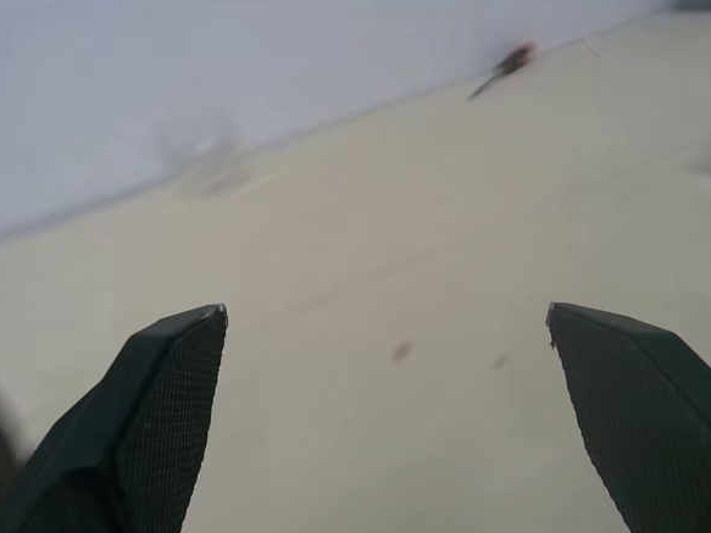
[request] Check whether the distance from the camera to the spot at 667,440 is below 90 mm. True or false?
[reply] true
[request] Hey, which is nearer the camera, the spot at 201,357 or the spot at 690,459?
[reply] The closer one is the spot at 690,459.
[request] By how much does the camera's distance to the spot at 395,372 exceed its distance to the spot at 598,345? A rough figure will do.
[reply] The spot at 395,372 sits 154 mm further back.
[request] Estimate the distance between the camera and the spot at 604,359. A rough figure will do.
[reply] About 82 mm.
